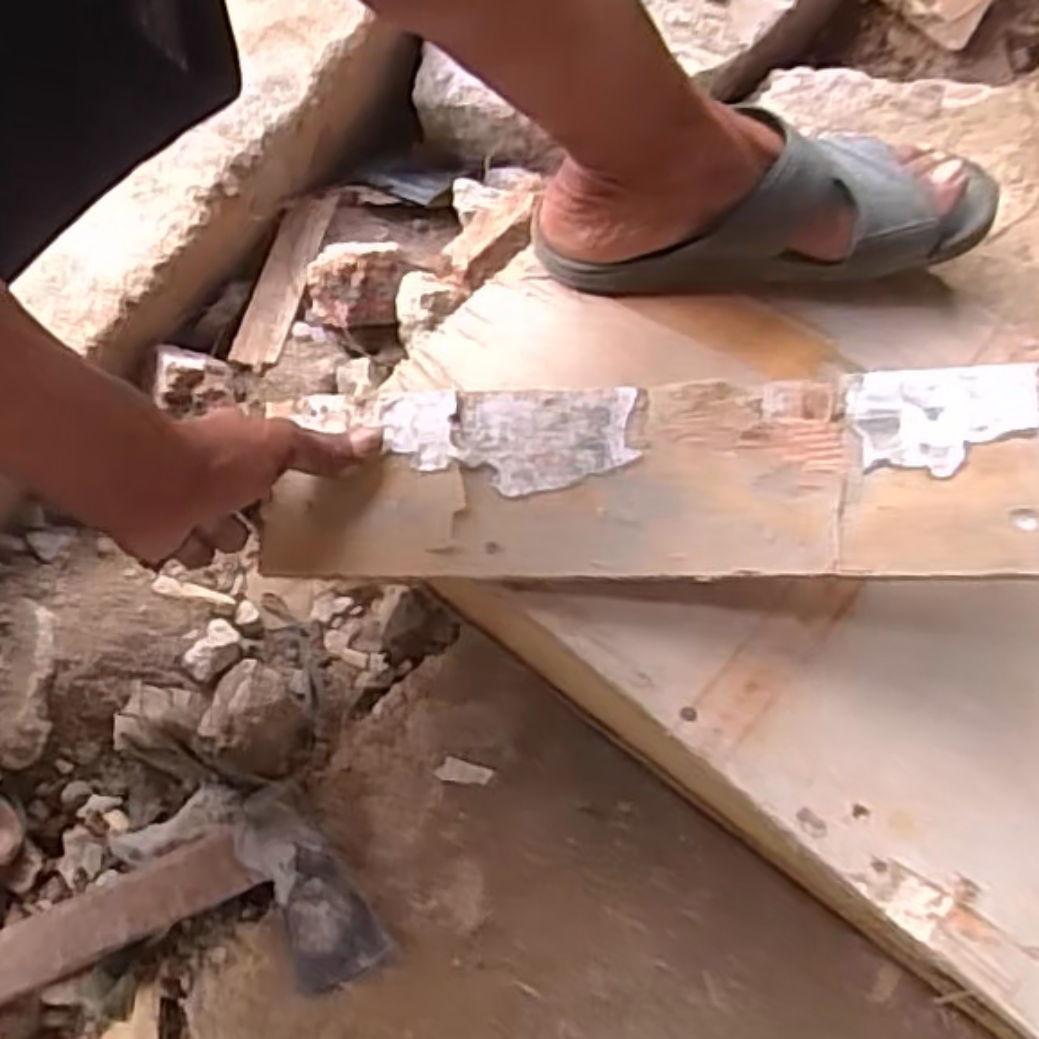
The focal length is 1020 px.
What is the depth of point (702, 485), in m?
0.52
